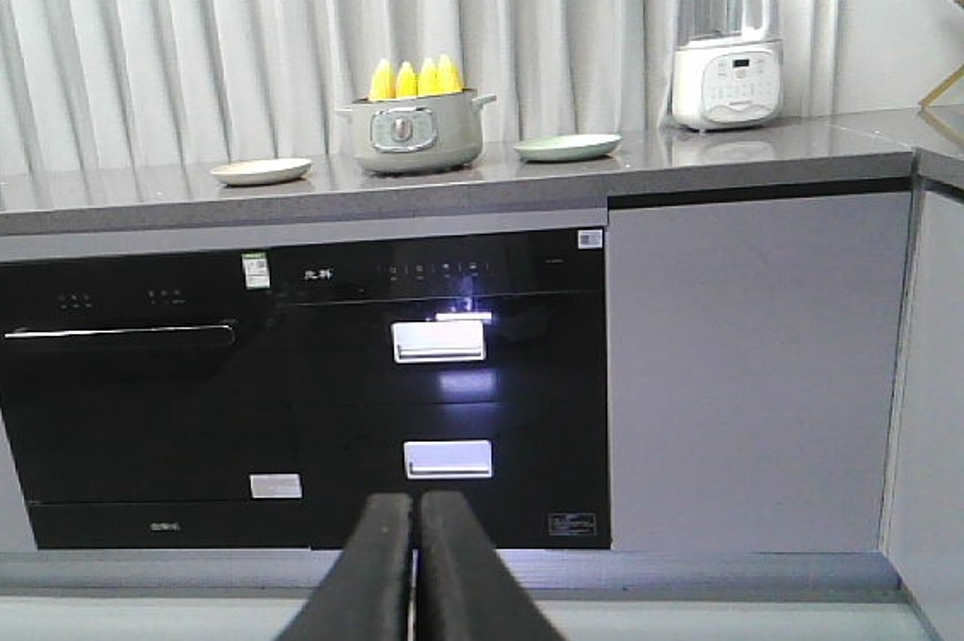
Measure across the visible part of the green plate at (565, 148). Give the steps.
Actual size ~ 18.0 cm
Edge pixels: (516, 151), (618, 146)
Apparent size = sqrt((618 - 516)**2 + (151 - 146)**2) = 102 px
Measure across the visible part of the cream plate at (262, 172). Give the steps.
Actual size ~ 17.6 cm
Edge pixels: (214, 176), (309, 169)
Apparent size = sqrt((309 - 214)**2 + (176 - 169)**2) = 95 px
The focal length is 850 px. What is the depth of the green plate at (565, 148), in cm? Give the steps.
Depth = focal length * actual size / apparent size = 850 * 18.0 / 102 = 150.0 cm
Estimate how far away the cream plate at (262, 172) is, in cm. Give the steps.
Depth = focal length * actual size / apparent size = 850 * 17.6 / 95 = 157.5 cm
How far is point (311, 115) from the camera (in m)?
2.021
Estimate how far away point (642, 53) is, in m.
1.875
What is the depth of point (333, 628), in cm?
8.3
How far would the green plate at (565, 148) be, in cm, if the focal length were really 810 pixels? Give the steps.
Depth = focal length * actual size / apparent size = 810 * 18.0 / 102 = 142.9 cm
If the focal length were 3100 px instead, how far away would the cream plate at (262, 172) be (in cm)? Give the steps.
Depth = focal length * actual size / apparent size = 3100 * 17.6 / 95 = 574.3 cm
